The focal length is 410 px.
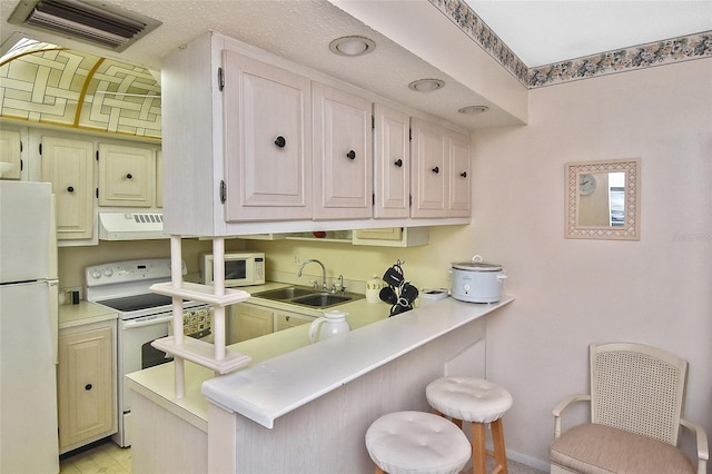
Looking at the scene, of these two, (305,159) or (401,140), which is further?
(401,140)

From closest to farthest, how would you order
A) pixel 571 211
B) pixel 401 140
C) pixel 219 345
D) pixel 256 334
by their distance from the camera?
pixel 219 345 → pixel 401 140 → pixel 571 211 → pixel 256 334

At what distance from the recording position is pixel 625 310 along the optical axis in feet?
7.40

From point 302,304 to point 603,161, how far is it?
2.39m

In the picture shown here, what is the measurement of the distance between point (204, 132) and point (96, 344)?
2.28 metres

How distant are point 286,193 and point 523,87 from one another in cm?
177

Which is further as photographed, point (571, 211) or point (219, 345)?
point (571, 211)

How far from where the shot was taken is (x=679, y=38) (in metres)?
2.05

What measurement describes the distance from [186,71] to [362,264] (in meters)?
2.41

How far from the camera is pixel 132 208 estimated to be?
10.9 ft

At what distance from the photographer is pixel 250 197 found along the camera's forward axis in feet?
4.34

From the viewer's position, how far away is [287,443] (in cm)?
143

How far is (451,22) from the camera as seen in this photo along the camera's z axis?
163 centimetres

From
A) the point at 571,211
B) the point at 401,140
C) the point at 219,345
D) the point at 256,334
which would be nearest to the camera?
the point at 219,345

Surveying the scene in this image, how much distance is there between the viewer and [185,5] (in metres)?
1.10

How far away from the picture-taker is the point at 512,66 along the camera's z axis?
225 centimetres

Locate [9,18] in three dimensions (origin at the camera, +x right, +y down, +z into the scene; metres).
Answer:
(-0.96, -0.60, 1.12)

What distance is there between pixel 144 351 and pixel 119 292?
2.35 ft

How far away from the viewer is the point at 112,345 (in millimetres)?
2867

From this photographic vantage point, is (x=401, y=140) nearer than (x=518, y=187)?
Yes

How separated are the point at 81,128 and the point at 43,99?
0.93 feet

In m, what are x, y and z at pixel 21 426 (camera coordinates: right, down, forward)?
(-1.95, 1.11, 2.37)

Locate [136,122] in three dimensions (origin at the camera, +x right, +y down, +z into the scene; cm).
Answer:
(-173, -90, 321)
